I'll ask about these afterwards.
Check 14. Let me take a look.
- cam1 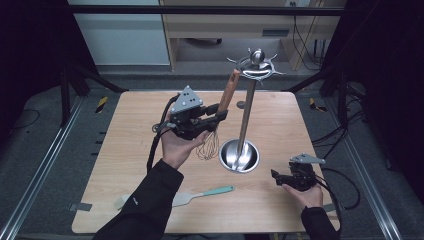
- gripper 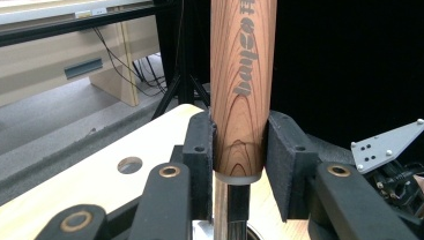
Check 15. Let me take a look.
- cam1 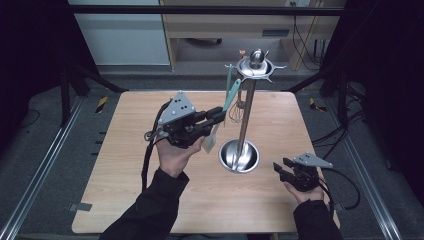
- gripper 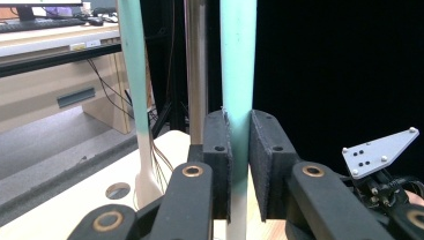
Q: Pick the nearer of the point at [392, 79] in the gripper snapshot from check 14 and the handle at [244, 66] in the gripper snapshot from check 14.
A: the handle at [244, 66] in the gripper snapshot from check 14
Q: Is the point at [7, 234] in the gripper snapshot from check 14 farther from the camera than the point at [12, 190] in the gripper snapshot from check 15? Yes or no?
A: no
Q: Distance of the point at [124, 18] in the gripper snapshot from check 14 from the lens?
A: 115.5 cm
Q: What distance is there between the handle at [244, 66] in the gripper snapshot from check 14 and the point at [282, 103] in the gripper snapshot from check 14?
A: 132.0 cm
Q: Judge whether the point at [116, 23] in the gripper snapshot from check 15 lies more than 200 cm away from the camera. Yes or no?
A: no
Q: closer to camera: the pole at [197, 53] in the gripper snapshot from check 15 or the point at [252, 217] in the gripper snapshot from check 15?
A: the pole at [197, 53] in the gripper snapshot from check 15
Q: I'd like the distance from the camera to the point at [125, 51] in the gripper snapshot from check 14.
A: 152.7 cm
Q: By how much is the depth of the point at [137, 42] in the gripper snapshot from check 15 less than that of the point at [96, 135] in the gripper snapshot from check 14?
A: 133.5 cm
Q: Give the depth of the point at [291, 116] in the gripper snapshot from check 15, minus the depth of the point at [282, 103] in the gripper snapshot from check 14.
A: -23.4 cm
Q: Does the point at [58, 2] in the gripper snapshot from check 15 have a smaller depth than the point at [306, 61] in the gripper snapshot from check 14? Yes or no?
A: no
